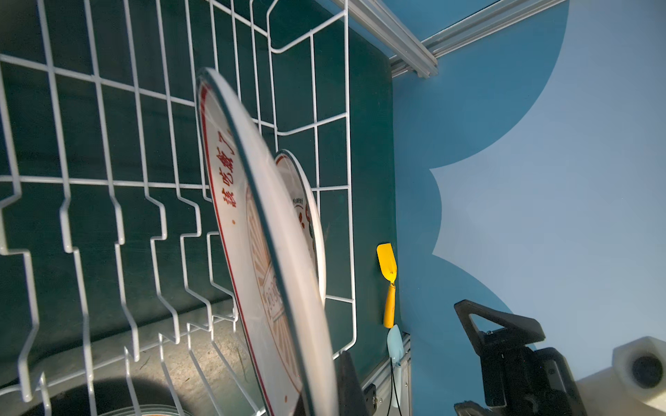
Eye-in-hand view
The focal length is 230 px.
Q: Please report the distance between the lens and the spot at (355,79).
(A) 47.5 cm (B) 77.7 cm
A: (A)
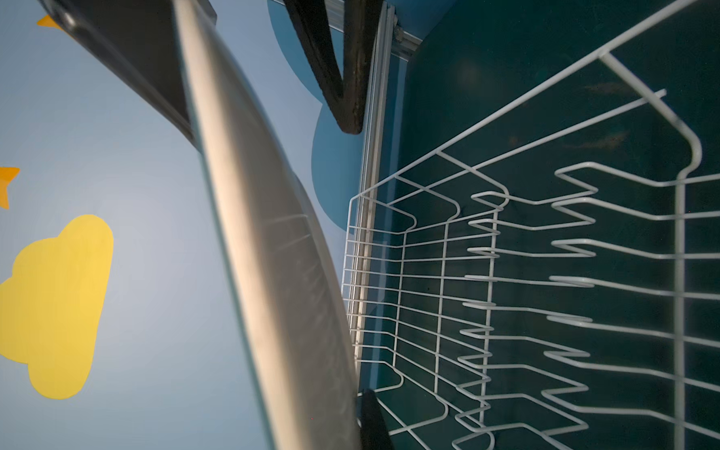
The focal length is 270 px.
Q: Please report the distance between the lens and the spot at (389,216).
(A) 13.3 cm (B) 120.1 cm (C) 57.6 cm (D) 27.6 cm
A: (C)
